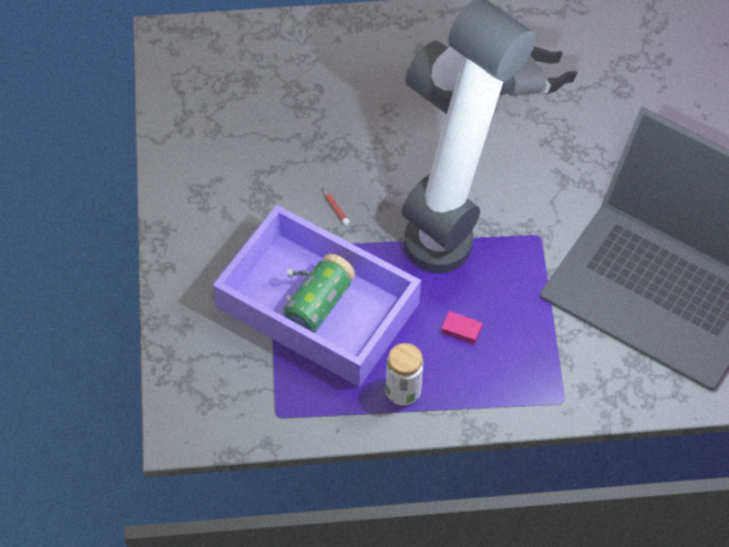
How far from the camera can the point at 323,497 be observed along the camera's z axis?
11.534 ft

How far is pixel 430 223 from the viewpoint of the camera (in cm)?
283.2

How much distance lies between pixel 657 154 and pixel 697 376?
1.324ft

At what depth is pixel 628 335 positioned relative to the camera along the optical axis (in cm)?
284.6

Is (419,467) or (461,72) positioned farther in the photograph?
(419,467)

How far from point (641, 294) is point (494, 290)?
26.0 centimetres

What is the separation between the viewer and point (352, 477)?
3.542 m

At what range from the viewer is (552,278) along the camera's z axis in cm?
290.9

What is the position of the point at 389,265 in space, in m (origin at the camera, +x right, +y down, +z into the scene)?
(0.044, -0.014, 2.846)

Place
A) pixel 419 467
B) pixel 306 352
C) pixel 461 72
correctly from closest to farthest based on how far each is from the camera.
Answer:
pixel 461 72, pixel 306 352, pixel 419 467

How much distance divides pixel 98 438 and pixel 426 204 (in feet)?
3.714

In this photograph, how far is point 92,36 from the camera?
13.819 ft

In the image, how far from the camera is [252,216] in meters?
2.993

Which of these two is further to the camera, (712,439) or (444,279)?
(712,439)

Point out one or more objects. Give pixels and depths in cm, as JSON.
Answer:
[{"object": "laptop", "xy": [658, 252], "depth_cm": 294.1}]

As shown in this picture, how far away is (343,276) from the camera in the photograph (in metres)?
2.843

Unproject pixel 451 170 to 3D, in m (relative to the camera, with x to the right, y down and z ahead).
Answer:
(0.147, -0.175, 2.749)

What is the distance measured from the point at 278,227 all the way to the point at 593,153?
0.621 m
